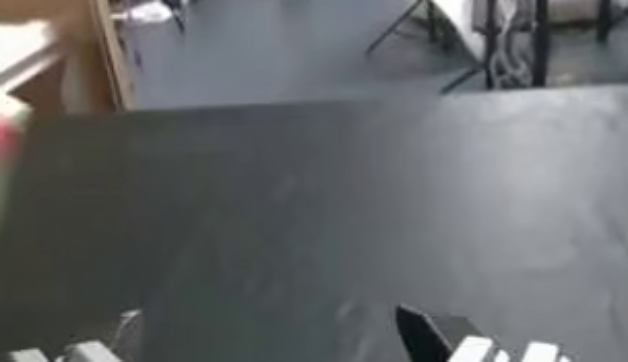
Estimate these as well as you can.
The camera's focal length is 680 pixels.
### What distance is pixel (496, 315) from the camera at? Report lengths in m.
0.370 m

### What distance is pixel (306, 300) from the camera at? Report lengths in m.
0.395 m

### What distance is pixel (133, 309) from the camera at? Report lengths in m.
0.404 m

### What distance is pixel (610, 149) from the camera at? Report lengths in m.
0.520 m

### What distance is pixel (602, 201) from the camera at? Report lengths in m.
0.458 m

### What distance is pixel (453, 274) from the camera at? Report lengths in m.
0.405 m

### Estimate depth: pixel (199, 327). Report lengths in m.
0.383 m

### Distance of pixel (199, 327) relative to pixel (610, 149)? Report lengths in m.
0.329 m

